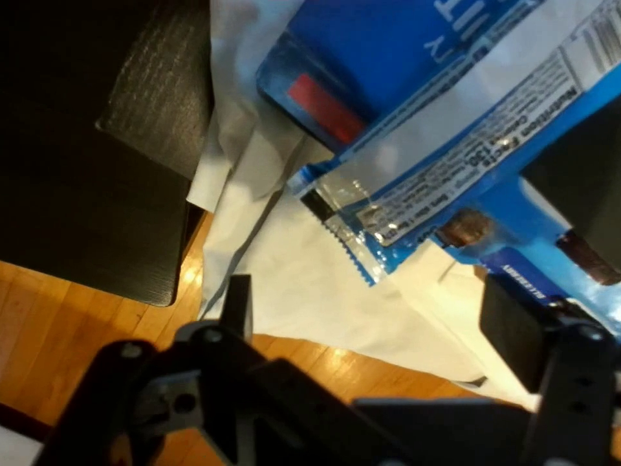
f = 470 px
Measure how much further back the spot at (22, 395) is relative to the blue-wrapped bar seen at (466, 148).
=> 112.6 cm
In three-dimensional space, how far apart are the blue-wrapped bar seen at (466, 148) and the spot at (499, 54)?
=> 2.9 cm
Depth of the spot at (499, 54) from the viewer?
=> 14.6 cm
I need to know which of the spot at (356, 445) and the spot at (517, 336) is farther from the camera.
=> the spot at (517, 336)
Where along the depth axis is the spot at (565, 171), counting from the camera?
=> 16.7 cm
